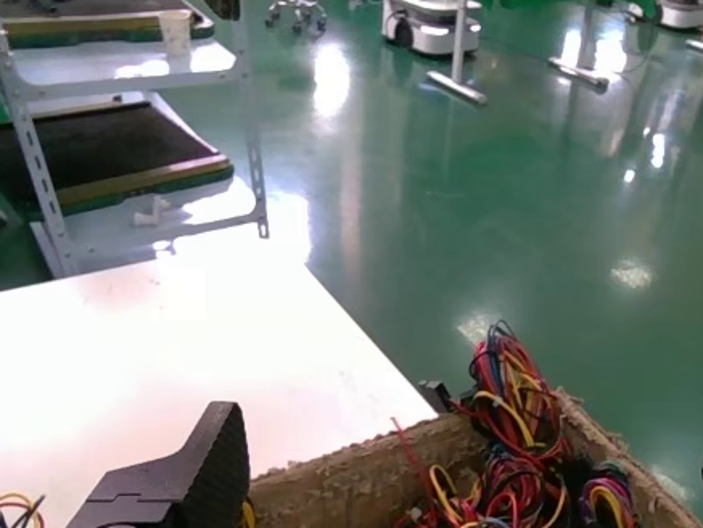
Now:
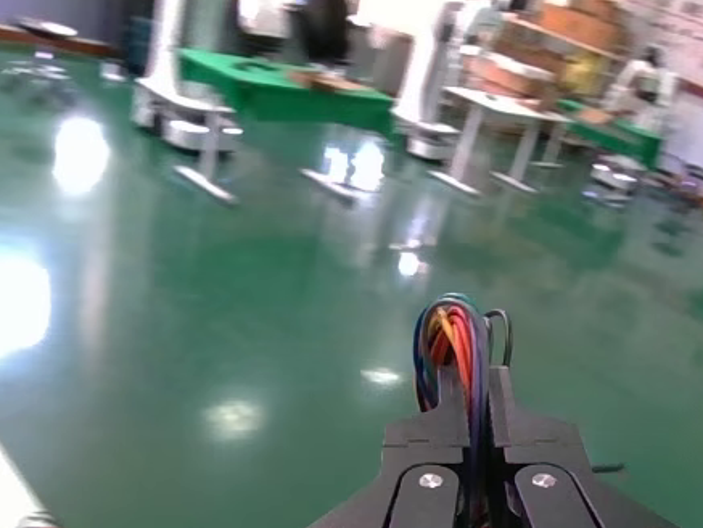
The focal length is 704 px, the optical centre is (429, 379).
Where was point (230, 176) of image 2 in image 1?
[475, 76]
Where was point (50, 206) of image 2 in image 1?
[312, 131]
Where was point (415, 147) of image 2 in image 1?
[667, 16]
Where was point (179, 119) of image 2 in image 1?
[425, 25]
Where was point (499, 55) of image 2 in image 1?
out of view
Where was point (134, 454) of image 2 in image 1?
[425, 348]
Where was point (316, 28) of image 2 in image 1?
out of view
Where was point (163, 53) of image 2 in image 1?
out of view
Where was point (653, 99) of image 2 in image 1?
out of view
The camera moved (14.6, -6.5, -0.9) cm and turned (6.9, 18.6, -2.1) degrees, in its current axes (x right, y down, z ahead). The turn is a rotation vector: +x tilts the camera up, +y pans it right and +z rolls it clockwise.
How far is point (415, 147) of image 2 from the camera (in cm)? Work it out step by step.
Same point in image 1: (667, 16)
Lens distortion: small
Corrected for the turn = (667, 16) rotated by (-6.9, -18.6, 2.1) degrees = (434, 138)
Disparity in x = 434 - 415 = 19 px
Pixels from centre = 434 - 429 = 5 px
Depth = (focal length * move right - pixels from centre * move ahead) / disparity = (704 * 14.6 - 5 * (-0.9)) / 19 = (10278.4 - (-4.5)) / 19 = 10282.9 / 19 = 541.2 cm
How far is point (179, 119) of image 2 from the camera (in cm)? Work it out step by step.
Same point in image 1: (425, 25)
Lens distortion: small
Corrected for the turn = (425, 25) rotated by (-6.9, -18.6, 2.1) degrees = (206, 107)
Disparity in x = 206 - 179 = 27 px
Pixels from centre = 206 - 429 = -223 px
Depth = (focal length * move right - pixels from centre * move ahead) / disparity = (704 * 14.6 - (-223) * (-0.9)) / 27 = (10278.4 - 200.7) / 27 = 10077.7 / 27 = 373.2 cm
